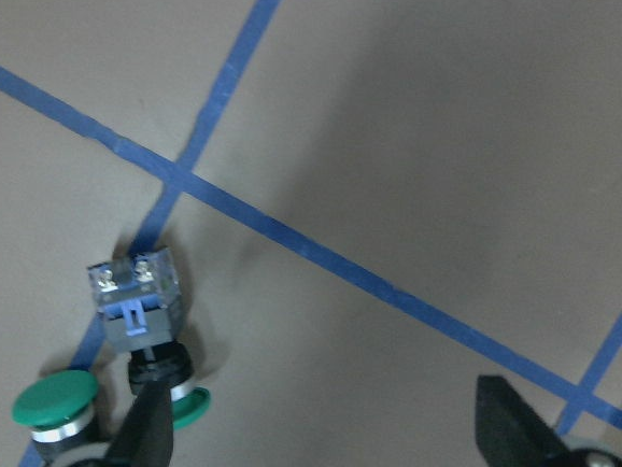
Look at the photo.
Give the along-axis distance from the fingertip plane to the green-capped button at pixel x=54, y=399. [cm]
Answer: 6.4 centimetres
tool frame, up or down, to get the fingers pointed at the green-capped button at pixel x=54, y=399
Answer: down
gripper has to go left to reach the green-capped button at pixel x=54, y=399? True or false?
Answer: true
